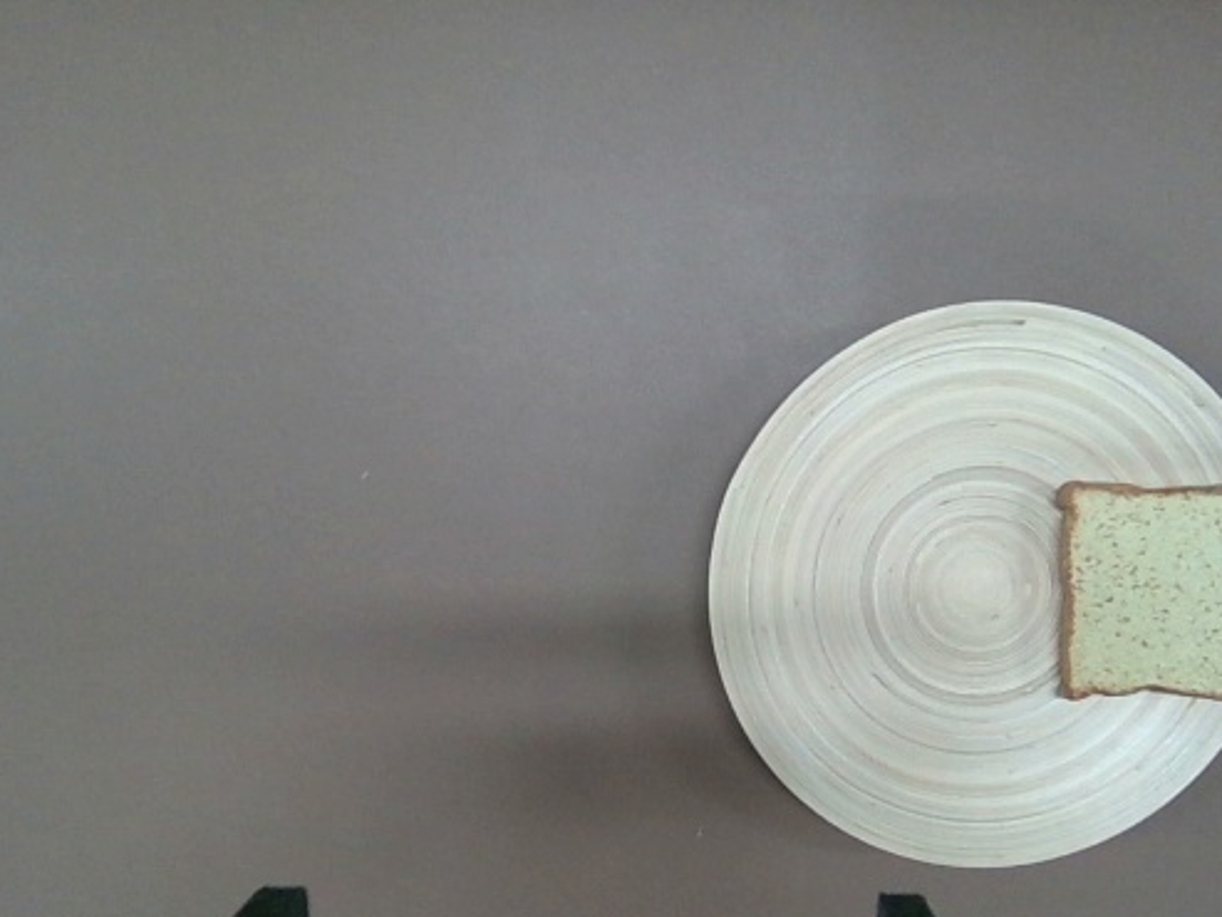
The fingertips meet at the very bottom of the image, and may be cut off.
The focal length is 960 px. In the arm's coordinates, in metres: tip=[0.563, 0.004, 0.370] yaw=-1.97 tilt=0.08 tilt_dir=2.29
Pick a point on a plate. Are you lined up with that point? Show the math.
Plate: at (883, 561)
Spot straight below the gripper: (662, 551)
Gap right in the picture: about 0.122 m
Gap up in the picture: about -0.005 m
Picture right, in the arm's axes = (cos(yaw), sin(yaw)) = (cos(-1.97), sin(-1.97)) = (-0.389, -0.921)
Picture up, in the arm's axes = (-sin(yaw), cos(yaw)) = (0.921, -0.389)
Move = gap right * picture right + gap up * picture up = 0.122 * (-0.389, -0.921) + (-0.005) * (0.921, -0.389) = (-0.052, -0.110) m
Goal = tip + move = (0.563, 0.004) + (-0.052, -0.110) = (0.511, -0.106) m
Length of the move = sqrt((-0.052)^2 + (-0.110)^2) = 0.122 m
Lined up (within 0.02 m)? 0.122 >= 0.02, so no
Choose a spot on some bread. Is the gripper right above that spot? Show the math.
Bread: at (1213, 593)
Spot straight below the gripper: (662, 551)
Gap right in the picture: about 0.280 m
Gap up in the picture: about -0.019 m
Picture right, in the arm's axes = (cos(yaw), sin(yaw)) = (cos(-1.97), sin(-1.97)) = (-0.389, -0.921)
Picture up, in the arm's axes = (-sin(yaw), cos(yaw)) = (0.921, -0.389)
Move = gap right * picture right + gap up * picture up = 0.280 * (-0.389, -0.921) + (-0.019) * (0.921, -0.389) = (-0.126, -0.250) m
Goal = tip + move = (0.563, 0.004) + (-0.126, -0.250) = (0.437, -0.246) m
Length of the move = sqrt((-0.126)^2 + (-0.250)^2) = 0.280 m
Lined up (within 0.02 m)? 0.280 >= 0.02, so no
